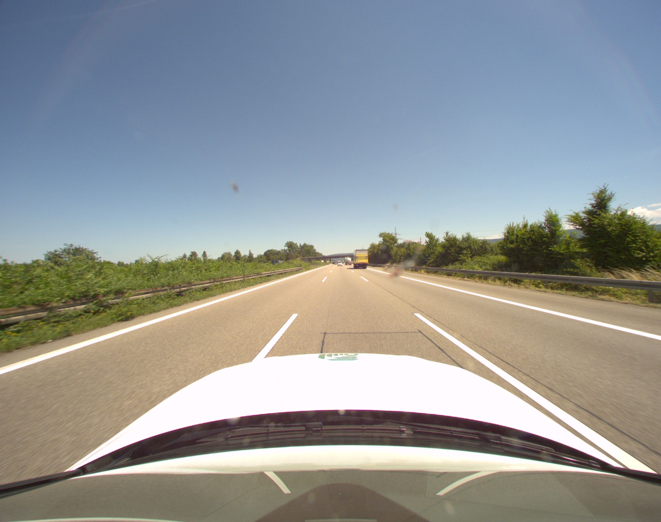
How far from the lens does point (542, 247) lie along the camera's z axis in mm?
16190

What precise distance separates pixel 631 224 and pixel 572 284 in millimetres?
3509

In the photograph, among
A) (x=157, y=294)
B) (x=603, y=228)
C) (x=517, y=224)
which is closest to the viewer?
(x=157, y=294)

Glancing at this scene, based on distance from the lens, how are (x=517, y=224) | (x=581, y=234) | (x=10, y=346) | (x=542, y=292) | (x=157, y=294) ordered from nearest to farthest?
(x=10, y=346) → (x=157, y=294) → (x=542, y=292) → (x=581, y=234) → (x=517, y=224)

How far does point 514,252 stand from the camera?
18.4m

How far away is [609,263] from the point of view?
12.3 metres

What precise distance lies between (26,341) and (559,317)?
11632mm

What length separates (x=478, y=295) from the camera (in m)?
10.4

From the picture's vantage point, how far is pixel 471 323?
591 centimetres

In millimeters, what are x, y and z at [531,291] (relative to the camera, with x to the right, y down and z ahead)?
(9044, 1467, 11408)

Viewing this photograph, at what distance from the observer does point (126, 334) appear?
5278 mm

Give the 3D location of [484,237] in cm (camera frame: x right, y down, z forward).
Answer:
(1565, -225, 2586)

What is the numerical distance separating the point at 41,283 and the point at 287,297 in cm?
702

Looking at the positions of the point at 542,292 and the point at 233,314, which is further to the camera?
the point at 542,292

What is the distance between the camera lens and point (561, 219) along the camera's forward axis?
1576cm

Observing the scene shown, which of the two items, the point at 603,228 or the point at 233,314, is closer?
the point at 233,314

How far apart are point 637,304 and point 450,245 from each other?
71.8 feet

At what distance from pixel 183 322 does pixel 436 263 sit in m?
31.7

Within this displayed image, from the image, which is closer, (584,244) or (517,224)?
(584,244)

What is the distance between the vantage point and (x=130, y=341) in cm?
485

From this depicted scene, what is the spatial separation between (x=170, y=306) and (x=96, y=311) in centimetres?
231

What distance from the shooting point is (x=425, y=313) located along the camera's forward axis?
22.9 feet

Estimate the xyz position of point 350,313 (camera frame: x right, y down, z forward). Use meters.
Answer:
(0.45, 1.54, 7.18)
